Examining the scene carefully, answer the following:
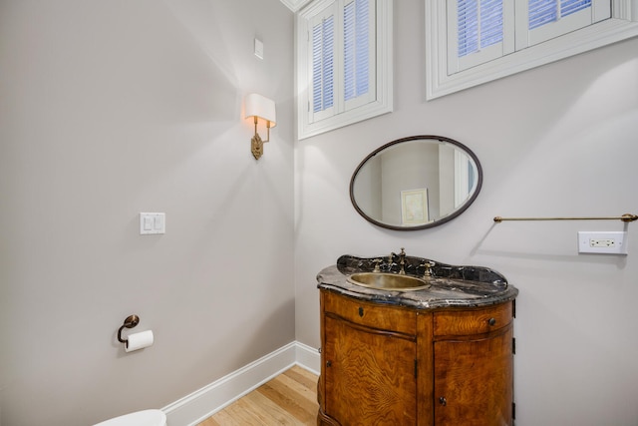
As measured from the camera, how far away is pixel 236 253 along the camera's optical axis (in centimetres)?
193

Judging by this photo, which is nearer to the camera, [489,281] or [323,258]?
[489,281]

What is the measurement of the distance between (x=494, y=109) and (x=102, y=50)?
2126 mm

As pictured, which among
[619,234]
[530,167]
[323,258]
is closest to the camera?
[619,234]

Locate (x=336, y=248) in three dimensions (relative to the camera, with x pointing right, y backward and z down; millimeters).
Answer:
(142, -2113, 292)

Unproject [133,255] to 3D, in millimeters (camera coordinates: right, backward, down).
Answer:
(-1027, -1434, 237)

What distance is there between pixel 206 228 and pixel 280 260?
28.6 inches

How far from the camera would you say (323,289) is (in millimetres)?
1476

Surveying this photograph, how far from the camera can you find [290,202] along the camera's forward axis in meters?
2.36

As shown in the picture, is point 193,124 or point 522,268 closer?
point 522,268

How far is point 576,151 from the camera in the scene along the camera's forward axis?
4.07ft

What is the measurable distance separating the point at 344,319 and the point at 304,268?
968 mm

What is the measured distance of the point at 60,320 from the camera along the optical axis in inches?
47.6

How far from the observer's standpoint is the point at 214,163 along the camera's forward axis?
180 centimetres

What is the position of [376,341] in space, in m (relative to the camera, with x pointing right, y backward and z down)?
(0.28, -1.26, 0.63)

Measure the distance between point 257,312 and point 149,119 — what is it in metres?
1.53

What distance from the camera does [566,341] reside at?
126 centimetres

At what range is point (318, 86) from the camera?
2.25 meters

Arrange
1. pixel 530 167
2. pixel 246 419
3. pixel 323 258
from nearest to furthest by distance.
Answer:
pixel 530 167 < pixel 246 419 < pixel 323 258

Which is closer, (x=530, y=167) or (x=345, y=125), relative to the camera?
(x=530, y=167)

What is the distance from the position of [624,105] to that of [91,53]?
2.53 metres

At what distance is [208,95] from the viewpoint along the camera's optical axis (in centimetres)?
178

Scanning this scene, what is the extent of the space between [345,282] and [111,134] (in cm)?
149
